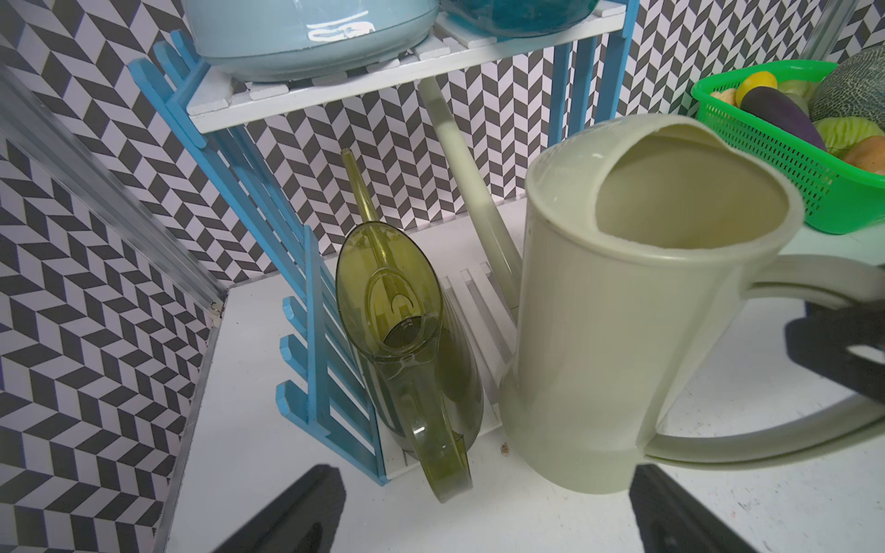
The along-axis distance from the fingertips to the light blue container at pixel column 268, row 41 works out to 9.4cm.
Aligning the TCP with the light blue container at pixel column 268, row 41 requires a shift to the left.
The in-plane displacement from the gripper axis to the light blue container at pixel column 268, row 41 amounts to 7.9cm left and 11.6cm up.
